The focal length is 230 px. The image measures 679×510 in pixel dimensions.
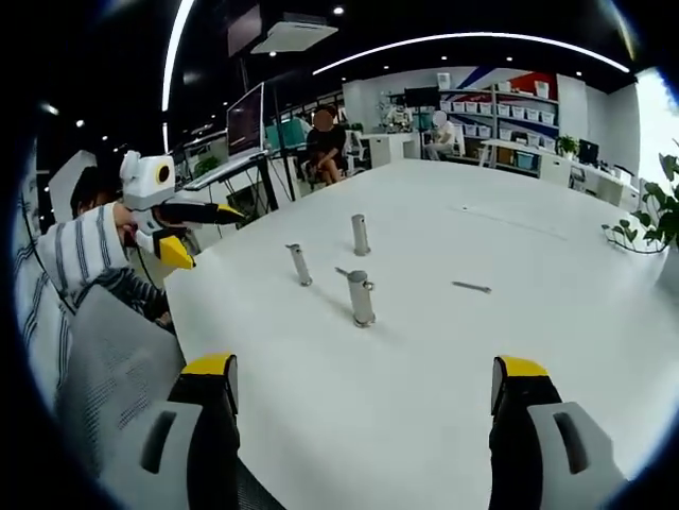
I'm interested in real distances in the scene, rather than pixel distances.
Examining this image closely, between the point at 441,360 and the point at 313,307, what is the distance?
0.168 metres

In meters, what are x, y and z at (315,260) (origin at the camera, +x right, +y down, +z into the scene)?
(-0.064, 0.001, 0.374)

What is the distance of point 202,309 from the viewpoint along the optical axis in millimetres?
300

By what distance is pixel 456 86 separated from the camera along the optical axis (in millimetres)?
3669

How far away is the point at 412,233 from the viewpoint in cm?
40.6

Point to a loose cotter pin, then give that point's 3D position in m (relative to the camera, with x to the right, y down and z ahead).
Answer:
(471, 287), at (0.155, 0.036, 0.267)

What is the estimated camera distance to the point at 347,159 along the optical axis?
244.3cm

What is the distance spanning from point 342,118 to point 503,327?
6.406 m

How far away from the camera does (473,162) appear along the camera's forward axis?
3773 mm

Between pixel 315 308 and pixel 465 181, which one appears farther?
pixel 465 181

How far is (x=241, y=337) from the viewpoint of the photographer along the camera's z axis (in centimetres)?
24.8

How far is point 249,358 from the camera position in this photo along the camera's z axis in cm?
22.1

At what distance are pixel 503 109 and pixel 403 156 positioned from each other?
8.826ft

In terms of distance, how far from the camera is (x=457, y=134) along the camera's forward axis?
3682 millimetres

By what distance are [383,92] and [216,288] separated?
6.435 metres

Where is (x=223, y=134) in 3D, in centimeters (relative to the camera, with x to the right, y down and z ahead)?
(-314.6, -303.0, 412.8)

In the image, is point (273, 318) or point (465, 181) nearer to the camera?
point (273, 318)
